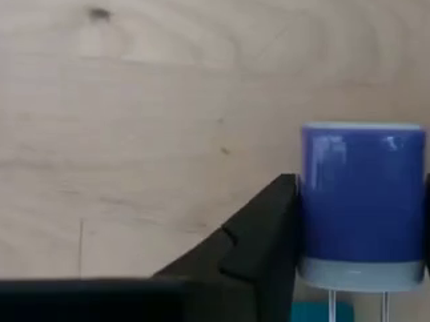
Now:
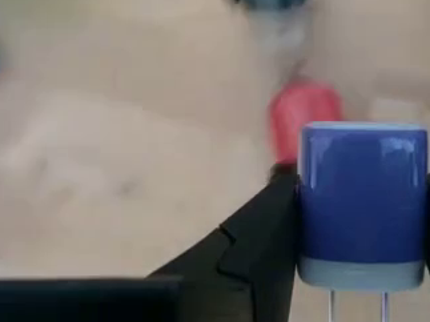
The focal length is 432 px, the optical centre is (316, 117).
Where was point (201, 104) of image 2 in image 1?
out of view
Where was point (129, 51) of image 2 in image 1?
out of view
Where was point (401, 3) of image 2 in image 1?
out of view
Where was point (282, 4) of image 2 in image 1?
out of view
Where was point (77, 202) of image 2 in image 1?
out of view
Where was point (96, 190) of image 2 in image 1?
out of view
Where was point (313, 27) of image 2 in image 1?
out of view
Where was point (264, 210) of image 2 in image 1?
on the gripper
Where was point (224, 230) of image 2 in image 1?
on the gripper
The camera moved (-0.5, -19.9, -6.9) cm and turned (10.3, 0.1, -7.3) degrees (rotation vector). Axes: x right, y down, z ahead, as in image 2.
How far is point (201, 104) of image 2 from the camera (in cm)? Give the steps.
Match in image 1: out of view, so can't triangulate
Depth ≈ 22.4 cm
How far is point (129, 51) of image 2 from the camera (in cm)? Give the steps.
Match in image 1: out of view, so can't triangulate
Depth ≈ 23.1 cm
